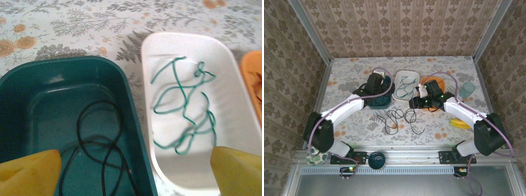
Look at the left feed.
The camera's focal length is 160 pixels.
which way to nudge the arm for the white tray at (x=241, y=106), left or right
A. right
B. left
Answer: A. right
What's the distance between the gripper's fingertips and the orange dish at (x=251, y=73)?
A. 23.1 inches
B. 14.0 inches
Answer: B. 14.0 inches
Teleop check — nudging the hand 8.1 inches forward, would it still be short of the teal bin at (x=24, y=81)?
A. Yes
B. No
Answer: B. No
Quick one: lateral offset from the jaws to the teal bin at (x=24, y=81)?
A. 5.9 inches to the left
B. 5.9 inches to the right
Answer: A. 5.9 inches to the left
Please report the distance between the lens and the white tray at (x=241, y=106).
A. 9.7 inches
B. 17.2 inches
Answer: A. 9.7 inches
